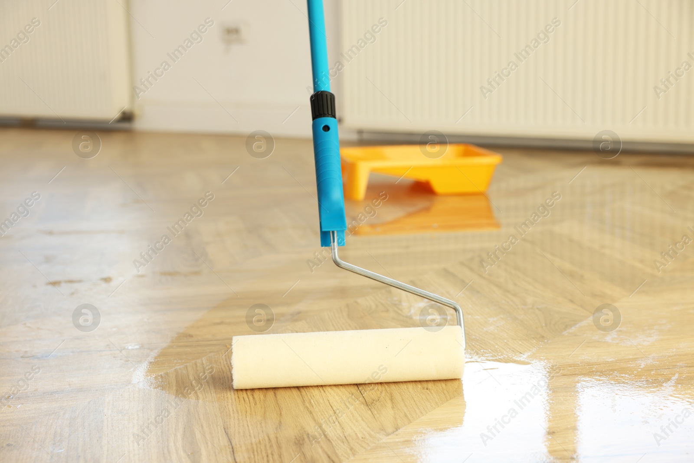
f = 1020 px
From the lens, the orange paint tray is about 2.04 metres away.
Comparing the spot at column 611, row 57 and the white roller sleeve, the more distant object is the spot at column 611, row 57.
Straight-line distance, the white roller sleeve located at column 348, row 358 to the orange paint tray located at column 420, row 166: 0.92 metres.
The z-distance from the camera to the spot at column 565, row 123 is 2.60 metres.
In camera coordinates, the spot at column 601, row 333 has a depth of 1.30 metres.
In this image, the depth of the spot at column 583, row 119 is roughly 2.58 metres.
